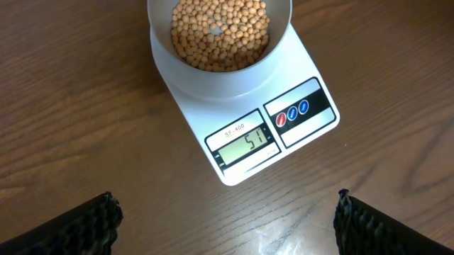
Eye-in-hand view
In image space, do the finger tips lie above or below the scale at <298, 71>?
below
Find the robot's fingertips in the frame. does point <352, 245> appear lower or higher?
lower
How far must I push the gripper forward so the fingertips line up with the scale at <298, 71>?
18.3 centimeters
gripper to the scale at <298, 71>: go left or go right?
right
